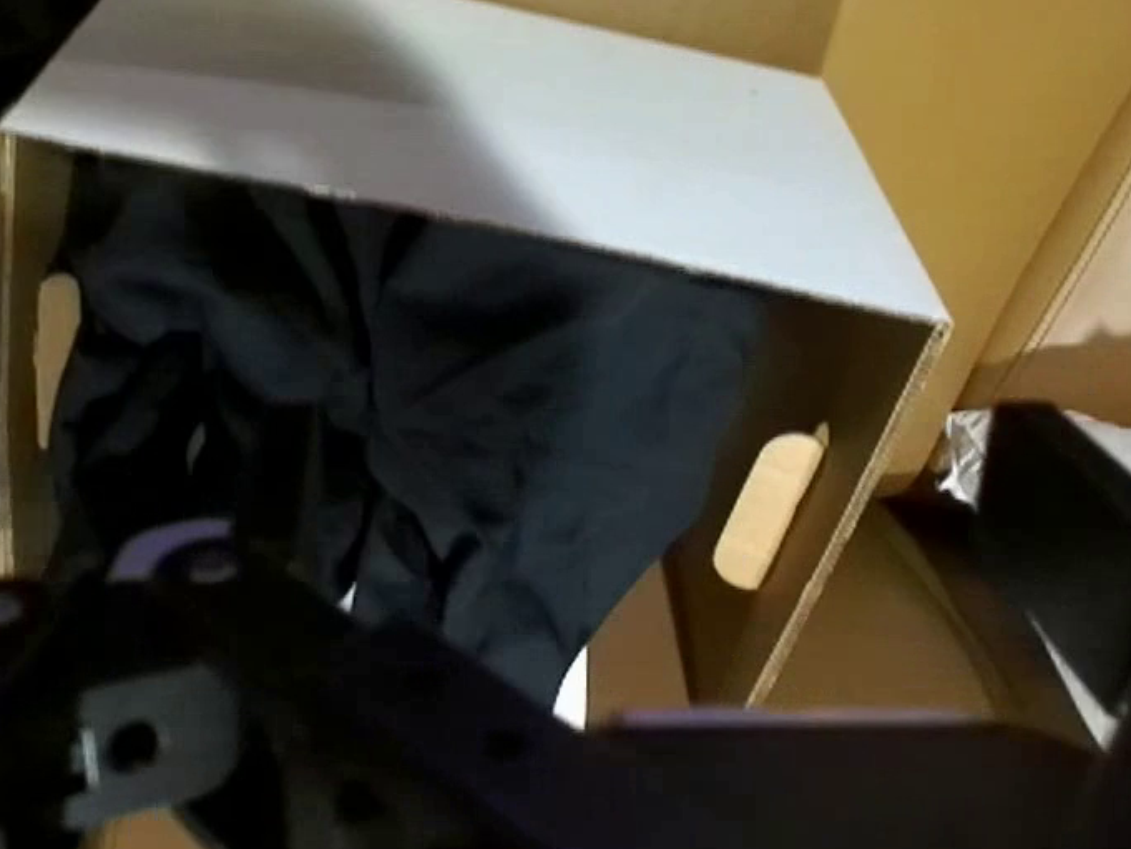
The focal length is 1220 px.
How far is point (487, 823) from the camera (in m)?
0.08
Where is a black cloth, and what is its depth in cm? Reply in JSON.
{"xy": [515, 368], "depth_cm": 53.1}
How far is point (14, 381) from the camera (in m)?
0.55
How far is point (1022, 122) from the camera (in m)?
0.84
